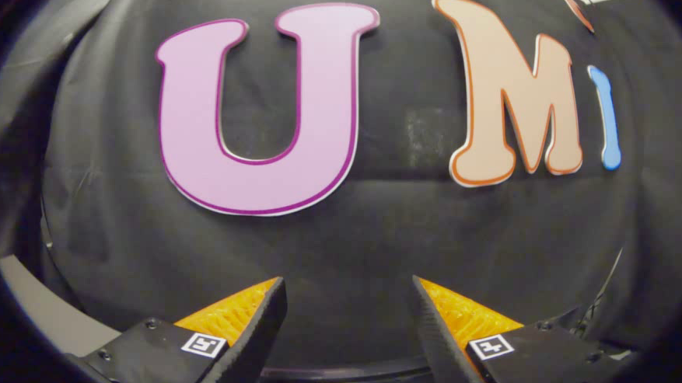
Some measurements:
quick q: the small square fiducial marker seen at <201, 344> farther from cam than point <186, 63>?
Nope
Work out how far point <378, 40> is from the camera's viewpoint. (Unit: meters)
Close to 0.255 meters.
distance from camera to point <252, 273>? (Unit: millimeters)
Point <252, 273> sits about 283 millimeters away.
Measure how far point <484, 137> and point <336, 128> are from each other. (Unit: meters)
It's about 0.180 meters.
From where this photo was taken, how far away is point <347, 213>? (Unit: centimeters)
27.9 centimeters, roughly.
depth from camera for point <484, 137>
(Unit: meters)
Around 0.270 meters.
